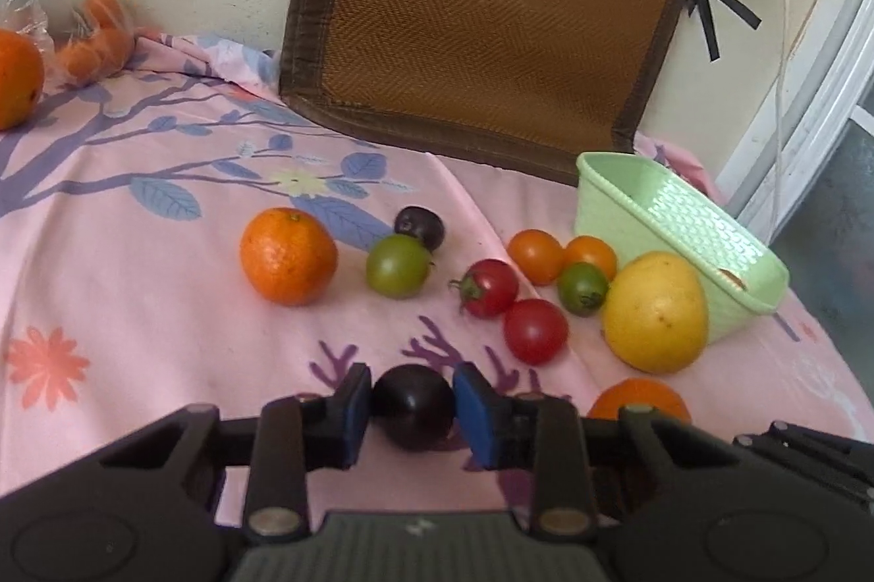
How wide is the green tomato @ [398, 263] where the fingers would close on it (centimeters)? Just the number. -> 2.7
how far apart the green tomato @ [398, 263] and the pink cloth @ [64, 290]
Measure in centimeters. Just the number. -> 13.9
